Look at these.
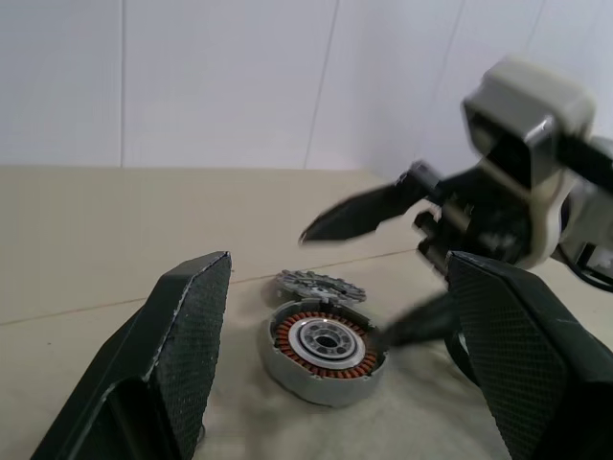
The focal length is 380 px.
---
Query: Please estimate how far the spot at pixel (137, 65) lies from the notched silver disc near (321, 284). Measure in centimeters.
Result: 42.7
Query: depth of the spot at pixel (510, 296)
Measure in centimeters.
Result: 7.3
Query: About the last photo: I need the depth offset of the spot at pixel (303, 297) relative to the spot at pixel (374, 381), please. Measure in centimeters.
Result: 8.4
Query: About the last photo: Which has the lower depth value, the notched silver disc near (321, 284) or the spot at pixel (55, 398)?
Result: spot at pixel (55, 398)
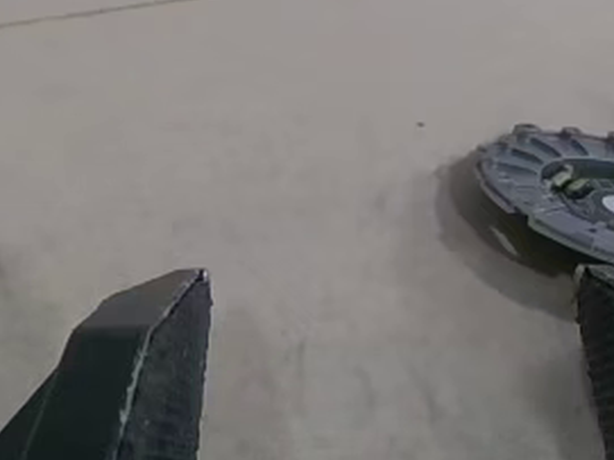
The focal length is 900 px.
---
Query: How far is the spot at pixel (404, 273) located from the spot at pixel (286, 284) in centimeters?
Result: 3.1
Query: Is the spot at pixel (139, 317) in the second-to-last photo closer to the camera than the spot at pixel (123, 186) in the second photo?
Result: Yep.
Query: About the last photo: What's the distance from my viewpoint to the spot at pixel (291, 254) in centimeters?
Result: 21.3
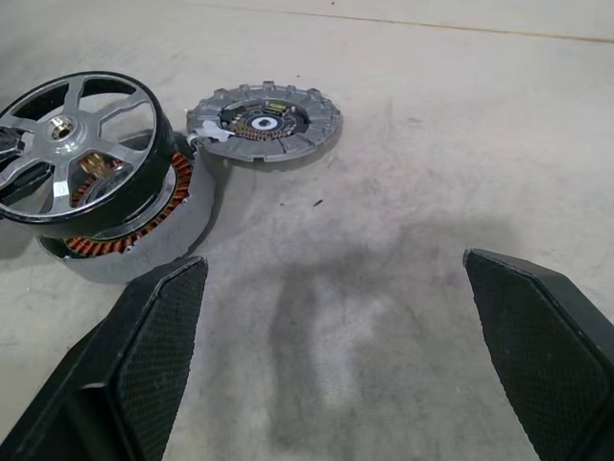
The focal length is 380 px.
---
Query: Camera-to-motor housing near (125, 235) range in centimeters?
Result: 16.9
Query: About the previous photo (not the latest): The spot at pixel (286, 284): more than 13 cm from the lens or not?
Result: Yep.
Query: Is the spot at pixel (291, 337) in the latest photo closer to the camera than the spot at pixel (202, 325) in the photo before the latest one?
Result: Nope.
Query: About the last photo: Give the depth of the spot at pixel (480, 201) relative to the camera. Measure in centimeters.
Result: 16.8
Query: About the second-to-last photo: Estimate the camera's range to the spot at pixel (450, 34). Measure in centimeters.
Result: 31.3
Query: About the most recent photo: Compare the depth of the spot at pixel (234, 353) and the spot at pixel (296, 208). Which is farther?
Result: spot at pixel (296, 208)
